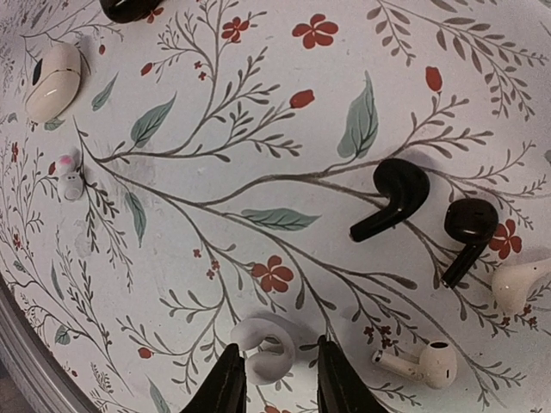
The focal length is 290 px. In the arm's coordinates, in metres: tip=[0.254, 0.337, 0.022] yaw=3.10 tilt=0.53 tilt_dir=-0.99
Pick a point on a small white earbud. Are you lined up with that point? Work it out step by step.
Small white earbud: pixel (267, 366)
Spot straight below the gripper: (290, 340)
Error right in the image: about -0.007 m
Error up in the image: about -0.008 m
Image right, in the arm's axes = (cos(yaw), sin(yaw)) = (cos(3.10), sin(3.10)) = (-0.999, 0.042)
Image up, in the arm's axes = (-sin(yaw), cos(yaw)) = (-0.042, -0.999)
Move = error right * image right + error up * image up = -0.007 * (-0.999, 0.042) + (-0.008) * (-0.042, -0.999) = (0.007, 0.008) m
New position = tip + move = (0.254, 0.337) + (0.007, 0.008) = (0.261, 0.345) m
Length of the move = sqrt(0.007^2 + 0.008^2) = 0.011 m
Lined up (within 0.02 m)? 0.011 < 0.02, so yes
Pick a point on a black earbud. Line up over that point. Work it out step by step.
Black earbud: pixel (400, 180)
Spot straight below the gripper: (290, 340)
Error right in the image: about 0.039 m
Error up in the image: about 0.060 m
Image right, in the arm's axes = (cos(yaw), sin(yaw)) = (cos(3.10), sin(3.10)) = (-0.999, 0.042)
Image up, in the arm's axes = (-sin(yaw), cos(yaw)) = (-0.042, -0.999)
Move = error right * image right + error up * image up = 0.039 * (-0.999, 0.042) + 0.060 * (-0.042, -0.999) = (-0.041, -0.058) m
New position = tip + move = (0.254, 0.337) + (-0.041, -0.058) = (0.213, 0.279) m
Length of the move = sqrt((-0.041)^2 + (-0.058)^2) = 0.071 m
Lined up before the move (within 0.02 m)? 0.071 >= 0.02, so no
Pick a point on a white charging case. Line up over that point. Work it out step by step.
White charging case: pixel (56, 75)
Spot straight below the gripper: (290, 340)
Error right in the image: about -0.130 m
Error up in the image: about 0.130 m
Image right, in the arm's axes = (cos(yaw), sin(yaw)) = (cos(3.10), sin(3.10)) = (-0.999, 0.042)
Image up, in the arm's axes = (-sin(yaw), cos(yaw)) = (-0.042, -0.999)
Move = error right * image right + error up * image up = -0.130 * (-0.999, 0.042) + 0.130 * (-0.042, -0.999) = (0.124, -0.135) m
New position = tip + move = (0.254, 0.337) + (0.124, -0.135) = (0.378, 0.202) m
Length of the move = sqrt(0.124^2 + (-0.135)^2) = 0.183 m
Lined up before the move (within 0.02 m)? 0.183 >= 0.02, so no
